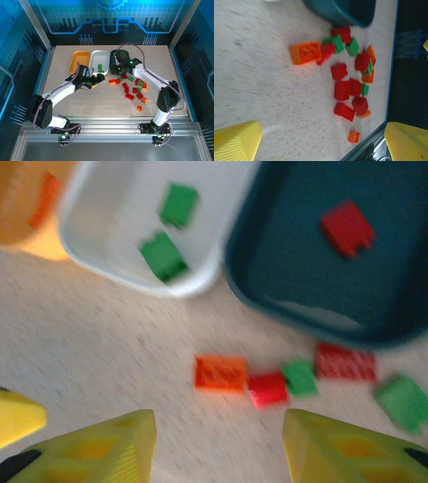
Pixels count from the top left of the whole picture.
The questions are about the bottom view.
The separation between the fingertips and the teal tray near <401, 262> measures 9.6 inches.
